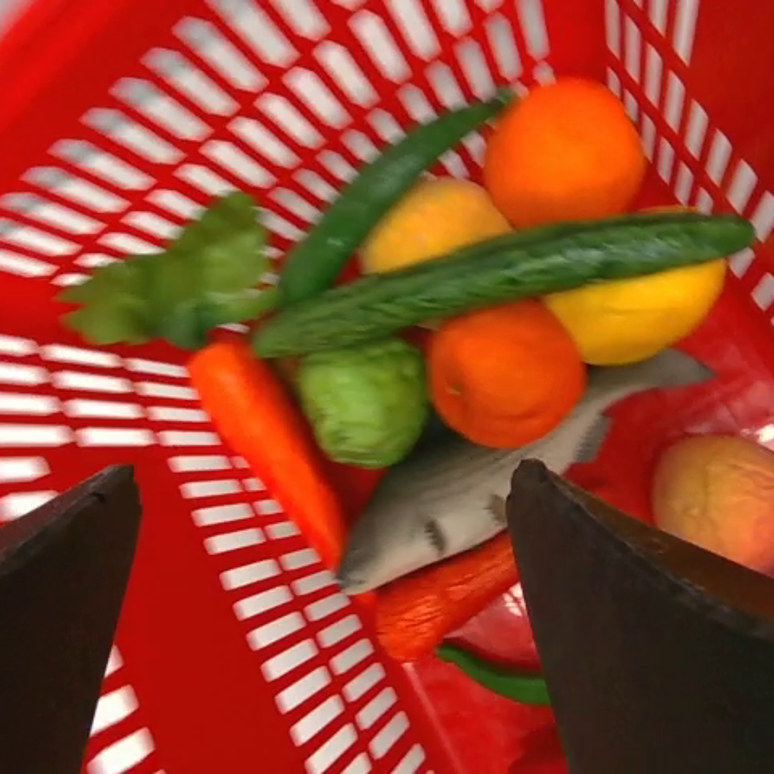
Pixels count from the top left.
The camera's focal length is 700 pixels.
In the picture, does the green ball at pixel 365,400 sit to the left or to the right of the jaws of the gripper?

Right.

Which way must the cucumber at pixel 497,274 move to reach the green ball at pixel 365,400, left or right?

Left.

Moving the green ball at pixel 365,400 toward the yellow fruit at pixel 631,312: is that a move to the left or to the right in this view?

Right.

Which side of the image would the carrot at pixel 265,434 move toward on its way to the basket at pixel 129,210, the left or the right?

Left.

The grey toy fish at pixel 466,486 stays put; if you carried the yellow fruit at pixel 631,312 there, would you move it right or left across the image?

Left.

Should the grey toy fish at pixel 466,486 go down or up in the frame in order to reach the basket at pixel 129,210?

Up.

In the displayed image, does the basket at pixel 129,210 lie down or up relative to the carrot at pixel 265,434?

Up.

